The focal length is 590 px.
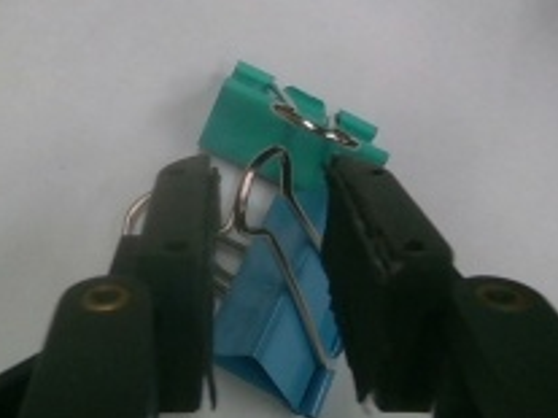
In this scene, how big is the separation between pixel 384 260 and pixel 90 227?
0.074 metres

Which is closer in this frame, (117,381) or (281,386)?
(117,381)

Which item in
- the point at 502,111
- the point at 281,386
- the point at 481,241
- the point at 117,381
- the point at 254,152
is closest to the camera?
the point at 117,381

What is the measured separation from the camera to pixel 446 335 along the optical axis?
0.075 meters

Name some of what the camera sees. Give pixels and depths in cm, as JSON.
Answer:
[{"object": "blue binder clip", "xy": [276, 314], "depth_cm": 11.0}, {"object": "teal binder clip", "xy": [287, 117], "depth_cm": 13.2}]

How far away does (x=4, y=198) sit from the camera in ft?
0.402

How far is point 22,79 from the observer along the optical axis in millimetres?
135

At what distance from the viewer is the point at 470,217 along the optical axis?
0.539 ft

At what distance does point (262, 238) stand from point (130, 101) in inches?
2.28

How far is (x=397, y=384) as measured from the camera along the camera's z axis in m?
0.080

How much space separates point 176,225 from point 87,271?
4.9cm

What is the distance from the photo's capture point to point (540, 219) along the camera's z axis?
6.77 inches

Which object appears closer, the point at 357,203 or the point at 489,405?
the point at 489,405

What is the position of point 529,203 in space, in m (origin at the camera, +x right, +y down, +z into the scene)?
(0.070, -0.002, 0.173)

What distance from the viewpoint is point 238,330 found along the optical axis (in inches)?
4.47

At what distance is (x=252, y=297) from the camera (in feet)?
0.385

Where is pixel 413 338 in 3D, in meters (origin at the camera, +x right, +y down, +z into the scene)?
(0.017, 0.016, 0.078)

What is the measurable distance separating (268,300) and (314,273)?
1.1 cm
